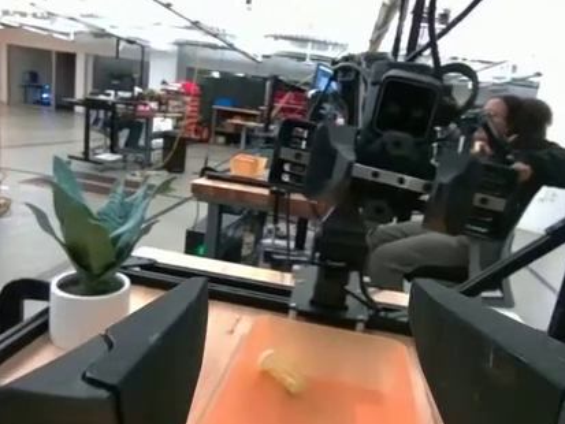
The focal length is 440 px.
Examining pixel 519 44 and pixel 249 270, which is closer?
pixel 249 270

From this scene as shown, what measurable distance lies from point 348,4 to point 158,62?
2.320 m

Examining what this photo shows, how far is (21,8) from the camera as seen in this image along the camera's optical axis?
510.5cm

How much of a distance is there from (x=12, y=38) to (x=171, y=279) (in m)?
5.808

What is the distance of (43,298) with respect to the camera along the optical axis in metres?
0.632

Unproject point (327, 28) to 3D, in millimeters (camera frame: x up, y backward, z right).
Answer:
(2094, -5090, 512)

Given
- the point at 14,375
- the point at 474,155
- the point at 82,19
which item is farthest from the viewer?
the point at 82,19

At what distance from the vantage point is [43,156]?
5072 mm

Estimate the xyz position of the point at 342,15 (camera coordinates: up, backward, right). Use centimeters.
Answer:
(221.5, -504.7, 67.8)

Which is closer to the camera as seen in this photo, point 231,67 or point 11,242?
point 11,242

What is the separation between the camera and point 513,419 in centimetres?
6.7

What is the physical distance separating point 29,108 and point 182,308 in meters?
6.575

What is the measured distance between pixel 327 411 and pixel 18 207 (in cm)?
451.7

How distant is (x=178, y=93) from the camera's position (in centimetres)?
529.1

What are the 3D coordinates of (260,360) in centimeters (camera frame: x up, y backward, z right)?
(-19.2, -56.7, -2.8)

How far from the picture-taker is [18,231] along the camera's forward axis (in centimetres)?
357.5

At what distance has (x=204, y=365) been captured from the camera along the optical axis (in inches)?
22.65

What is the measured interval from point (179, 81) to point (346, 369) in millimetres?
5289

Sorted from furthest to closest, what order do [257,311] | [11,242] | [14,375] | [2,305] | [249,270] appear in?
[11,242], [249,270], [257,311], [2,305], [14,375]

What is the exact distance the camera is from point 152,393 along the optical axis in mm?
69

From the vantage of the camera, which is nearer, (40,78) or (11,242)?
(11,242)

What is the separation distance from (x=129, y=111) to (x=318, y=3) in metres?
2.539

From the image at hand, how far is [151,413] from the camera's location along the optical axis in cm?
6.9
